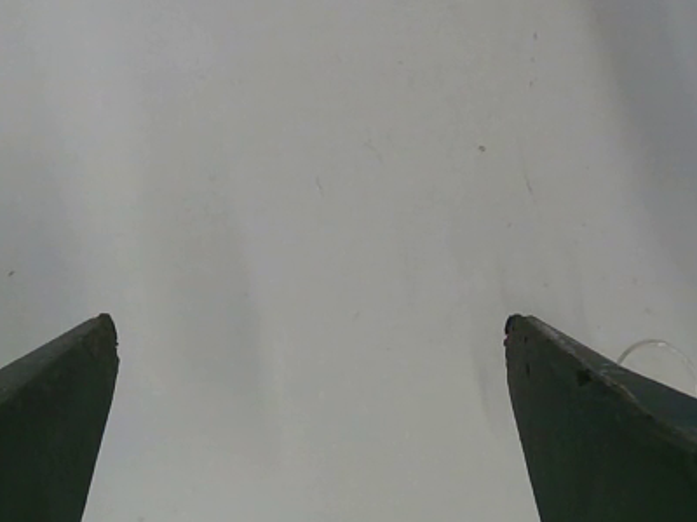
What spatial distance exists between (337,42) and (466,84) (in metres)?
0.081

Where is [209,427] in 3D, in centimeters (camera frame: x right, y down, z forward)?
(-6.4, 7.7, 31.2)

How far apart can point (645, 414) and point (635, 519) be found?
0.013 meters

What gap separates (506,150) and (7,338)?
0.920 ft

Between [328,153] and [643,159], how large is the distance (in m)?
0.214

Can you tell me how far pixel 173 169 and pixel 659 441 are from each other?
277mm

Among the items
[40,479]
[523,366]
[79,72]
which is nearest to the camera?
[40,479]

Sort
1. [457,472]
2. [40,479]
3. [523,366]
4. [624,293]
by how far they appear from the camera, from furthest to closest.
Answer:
[624,293], [457,472], [523,366], [40,479]

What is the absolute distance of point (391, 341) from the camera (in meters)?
0.353

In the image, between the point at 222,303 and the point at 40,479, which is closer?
the point at 40,479

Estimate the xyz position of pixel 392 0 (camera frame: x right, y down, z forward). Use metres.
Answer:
(0.025, -0.147, 0.384)

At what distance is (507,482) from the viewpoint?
368mm

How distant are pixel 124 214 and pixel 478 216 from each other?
19.1 centimetres

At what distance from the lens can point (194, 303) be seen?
1.043 ft

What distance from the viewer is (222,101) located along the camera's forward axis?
337mm

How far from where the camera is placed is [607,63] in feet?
1.437

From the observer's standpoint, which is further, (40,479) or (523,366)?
(523,366)

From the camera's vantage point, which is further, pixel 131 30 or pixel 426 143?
pixel 426 143

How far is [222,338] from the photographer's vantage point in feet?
1.051

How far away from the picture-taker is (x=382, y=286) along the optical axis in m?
0.356

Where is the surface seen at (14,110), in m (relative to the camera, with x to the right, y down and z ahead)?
(-0.151, -0.068, 0.298)

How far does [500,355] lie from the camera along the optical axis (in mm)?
377

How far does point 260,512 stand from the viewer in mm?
316
